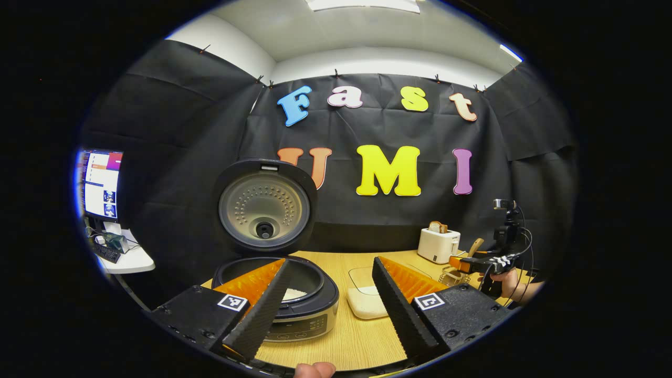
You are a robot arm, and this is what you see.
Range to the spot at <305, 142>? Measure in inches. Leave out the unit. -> 35.3
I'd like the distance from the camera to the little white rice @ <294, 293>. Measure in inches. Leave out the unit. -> 12.4
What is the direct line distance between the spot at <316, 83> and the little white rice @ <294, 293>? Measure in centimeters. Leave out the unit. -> 128.5
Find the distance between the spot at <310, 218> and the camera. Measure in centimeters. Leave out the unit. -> 36.0
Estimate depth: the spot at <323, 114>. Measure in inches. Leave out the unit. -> 35.4
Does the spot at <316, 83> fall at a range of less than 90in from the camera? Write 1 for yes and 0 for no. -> 1
